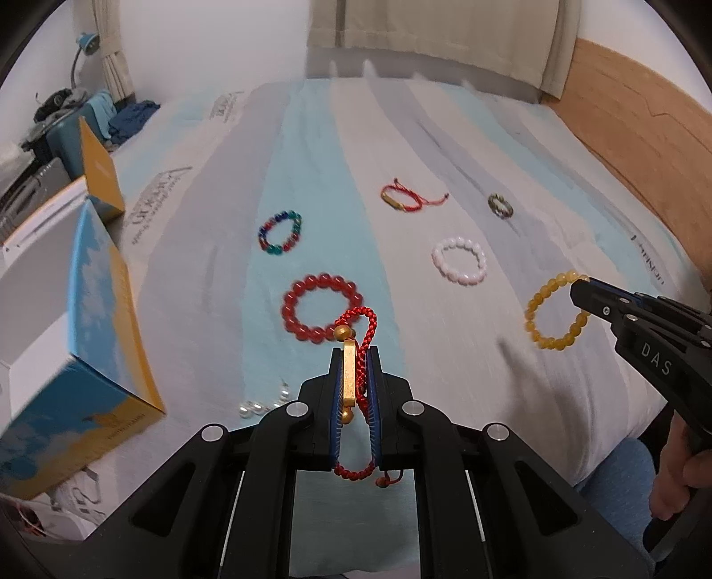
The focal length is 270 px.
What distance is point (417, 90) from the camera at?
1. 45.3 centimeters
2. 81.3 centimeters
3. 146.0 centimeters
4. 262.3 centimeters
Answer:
2.
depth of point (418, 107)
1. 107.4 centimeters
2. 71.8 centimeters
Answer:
2.
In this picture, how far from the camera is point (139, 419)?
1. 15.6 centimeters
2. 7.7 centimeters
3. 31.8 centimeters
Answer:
1.
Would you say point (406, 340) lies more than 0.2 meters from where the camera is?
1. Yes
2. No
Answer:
1.
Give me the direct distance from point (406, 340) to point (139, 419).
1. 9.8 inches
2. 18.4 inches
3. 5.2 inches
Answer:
1.
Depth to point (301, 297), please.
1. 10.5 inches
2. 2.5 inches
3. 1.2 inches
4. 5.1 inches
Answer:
1.
